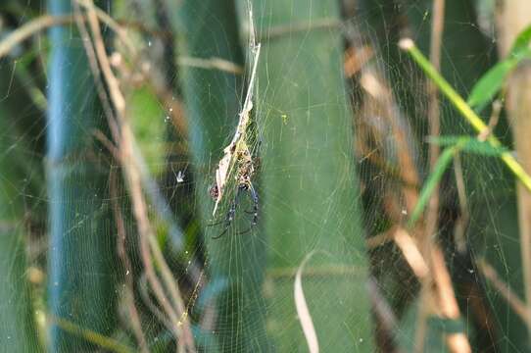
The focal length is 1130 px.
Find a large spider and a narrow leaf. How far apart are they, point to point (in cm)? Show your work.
Large spider: pixel (241, 188), depth ≈ 98.2 cm
Narrow leaf: pixel (469, 145), depth ≈ 85.0 cm
Difference in the image plane ≈ 17.8 cm
Depth difference = 98.2 - 85.0 = 13.2 cm
Straight-line distance = √(difference in the image plane² + depth difference²) = √(17.8² + 13.2²) = 22.2 cm
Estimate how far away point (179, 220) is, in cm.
92.4
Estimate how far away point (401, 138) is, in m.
0.915
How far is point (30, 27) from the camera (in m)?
0.988
